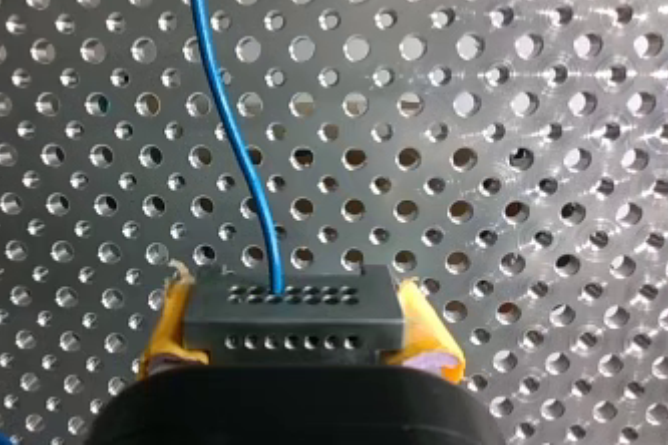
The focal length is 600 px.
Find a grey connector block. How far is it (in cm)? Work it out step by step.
Position in the image: (329, 323)
Endpoints: (187, 314), (402, 314)
Apparent size = 402 − 187 = 215 px
Physical size ≈ 3.9 cm
Distance from the camera = focal length × physical size ÷ apparent size = 600 × 3.9 ÷ 215 = 10.9 cm
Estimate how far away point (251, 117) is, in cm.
23.0
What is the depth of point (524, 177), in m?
0.225
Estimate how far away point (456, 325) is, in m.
0.240
